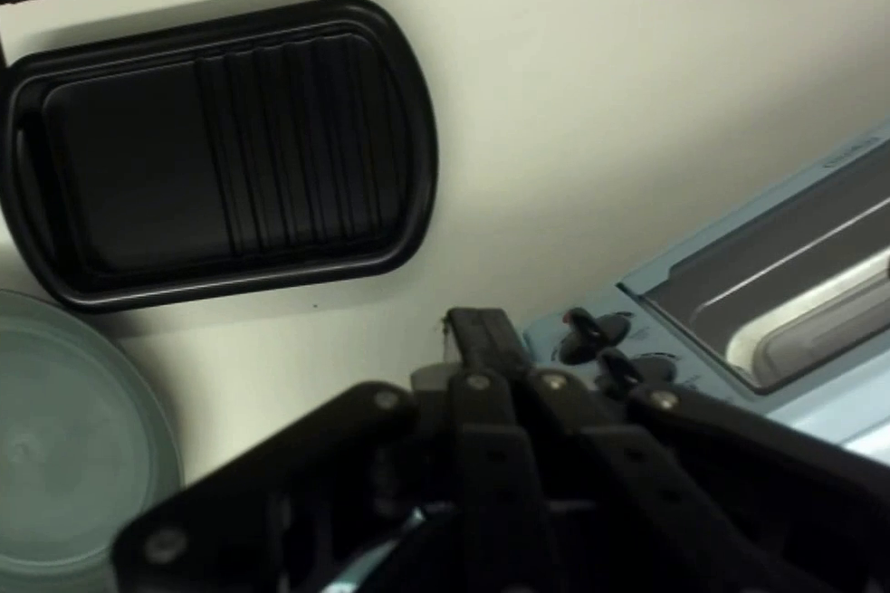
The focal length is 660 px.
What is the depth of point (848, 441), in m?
0.208
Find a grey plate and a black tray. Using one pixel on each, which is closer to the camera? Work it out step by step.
Grey plate: pixel (52, 396), depth ≈ 46.6 cm
Black tray: pixel (214, 148), depth ≈ 41.5 cm
Depths: 41.5 < 46.6
Answer: black tray
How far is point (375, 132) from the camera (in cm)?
40.4
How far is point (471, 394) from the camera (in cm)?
12.3
